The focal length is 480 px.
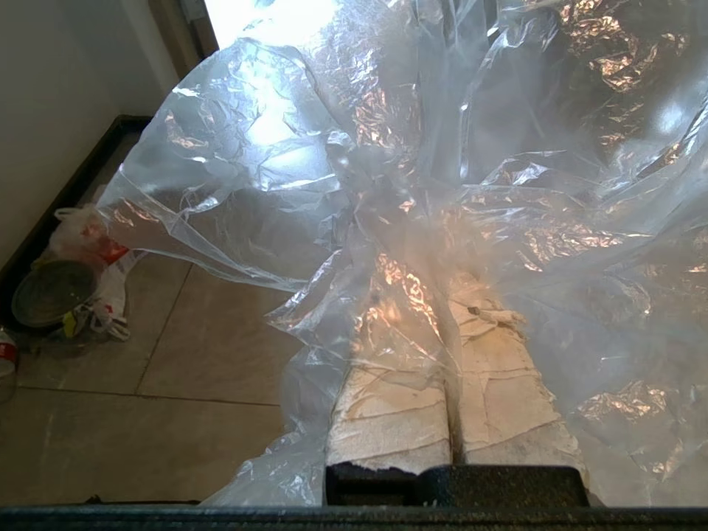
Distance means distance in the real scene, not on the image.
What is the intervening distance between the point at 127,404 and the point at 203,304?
22.3cm

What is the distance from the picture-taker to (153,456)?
2.576 ft

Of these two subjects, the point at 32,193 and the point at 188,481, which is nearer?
the point at 188,481

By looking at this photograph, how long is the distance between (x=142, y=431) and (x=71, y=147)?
0.755 meters

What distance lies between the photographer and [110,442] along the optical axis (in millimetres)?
808

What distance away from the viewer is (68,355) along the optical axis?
92.3 centimetres

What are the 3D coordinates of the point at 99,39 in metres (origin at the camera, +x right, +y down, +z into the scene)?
(-0.624, -0.556, 1.211)

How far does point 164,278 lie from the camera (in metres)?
1.022

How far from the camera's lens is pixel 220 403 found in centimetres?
83.1

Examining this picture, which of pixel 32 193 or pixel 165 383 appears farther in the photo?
pixel 32 193

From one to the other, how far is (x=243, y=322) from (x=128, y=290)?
271mm

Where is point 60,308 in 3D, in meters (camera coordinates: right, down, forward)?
(-0.534, 0.079, 0.902)

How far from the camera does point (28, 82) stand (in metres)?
1.072

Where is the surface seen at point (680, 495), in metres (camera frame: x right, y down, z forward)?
(0.465, 0.328, 0.641)

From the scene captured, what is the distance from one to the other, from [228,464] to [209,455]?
0.126 ft

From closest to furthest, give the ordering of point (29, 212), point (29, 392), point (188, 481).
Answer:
point (188, 481), point (29, 392), point (29, 212)

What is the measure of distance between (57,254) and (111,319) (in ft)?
0.682

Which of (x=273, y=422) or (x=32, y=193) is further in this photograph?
(x=32, y=193)

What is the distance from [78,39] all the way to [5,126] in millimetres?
323

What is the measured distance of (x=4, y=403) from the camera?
878 millimetres

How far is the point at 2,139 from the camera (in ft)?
3.331

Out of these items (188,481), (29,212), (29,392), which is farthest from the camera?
(29,212)

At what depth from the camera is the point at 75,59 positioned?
3.931 feet
